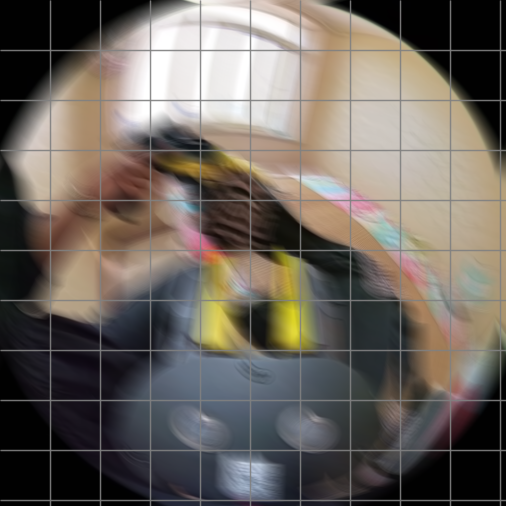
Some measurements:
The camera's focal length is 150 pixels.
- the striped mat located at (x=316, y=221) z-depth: 26 inches
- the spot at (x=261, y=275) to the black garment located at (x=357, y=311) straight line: 13 inches
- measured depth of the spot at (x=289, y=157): 61 inches
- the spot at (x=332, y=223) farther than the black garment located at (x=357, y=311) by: 13 inches
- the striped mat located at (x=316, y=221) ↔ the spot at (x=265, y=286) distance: 18 inches
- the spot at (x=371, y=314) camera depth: 15 inches
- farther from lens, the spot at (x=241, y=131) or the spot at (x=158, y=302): The spot at (x=241, y=131)
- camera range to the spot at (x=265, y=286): 15 inches
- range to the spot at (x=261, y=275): 16 inches
